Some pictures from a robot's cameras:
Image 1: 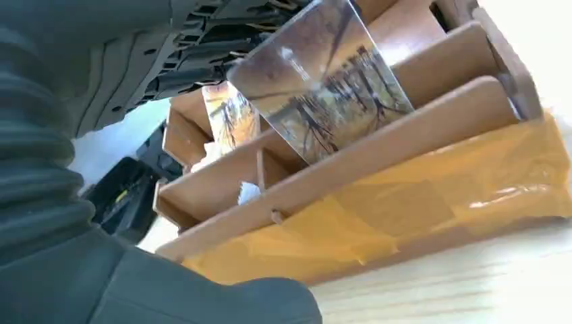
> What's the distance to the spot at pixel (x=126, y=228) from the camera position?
Approx. 51 centimetres
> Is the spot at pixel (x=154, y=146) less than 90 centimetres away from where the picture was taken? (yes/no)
Yes
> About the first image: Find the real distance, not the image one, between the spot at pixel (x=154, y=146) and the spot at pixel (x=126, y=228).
Approx. 15 centimetres
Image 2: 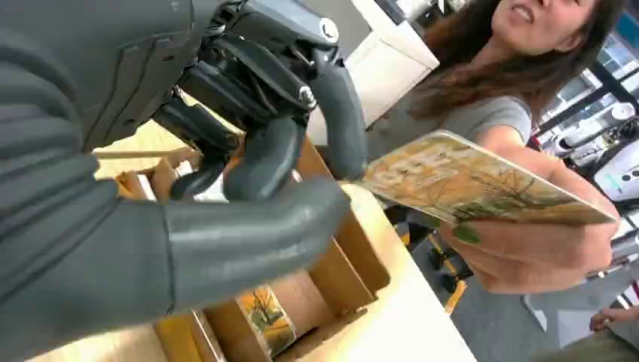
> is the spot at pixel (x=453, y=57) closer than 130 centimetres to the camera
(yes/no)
Yes
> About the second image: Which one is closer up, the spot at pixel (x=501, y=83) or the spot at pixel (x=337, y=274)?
The spot at pixel (x=337, y=274)
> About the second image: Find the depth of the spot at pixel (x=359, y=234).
Approx. 43 centimetres
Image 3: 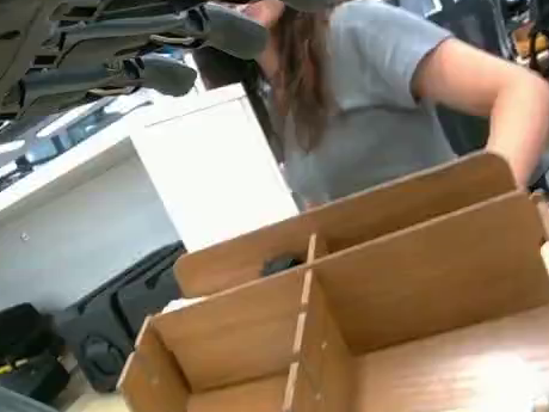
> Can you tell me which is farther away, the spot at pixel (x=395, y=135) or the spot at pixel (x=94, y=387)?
The spot at pixel (x=395, y=135)
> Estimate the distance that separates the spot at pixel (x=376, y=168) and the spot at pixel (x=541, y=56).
Approx. 83 centimetres
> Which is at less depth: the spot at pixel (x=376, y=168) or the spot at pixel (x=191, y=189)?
The spot at pixel (x=191, y=189)
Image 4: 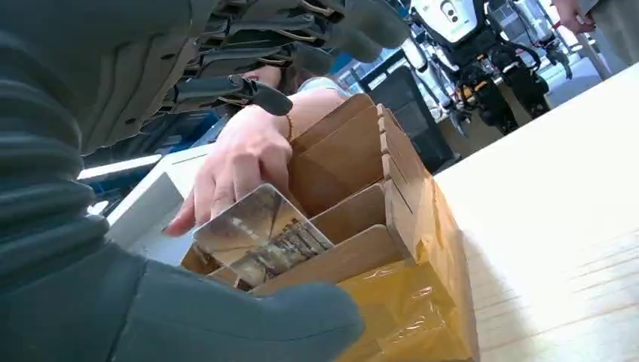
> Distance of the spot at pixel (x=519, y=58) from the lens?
Approx. 120 centimetres
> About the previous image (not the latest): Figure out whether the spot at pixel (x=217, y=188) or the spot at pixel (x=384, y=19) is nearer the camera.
The spot at pixel (x=217, y=188)
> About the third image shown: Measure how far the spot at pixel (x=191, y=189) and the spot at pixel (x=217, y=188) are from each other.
Approx. 5 centimetres
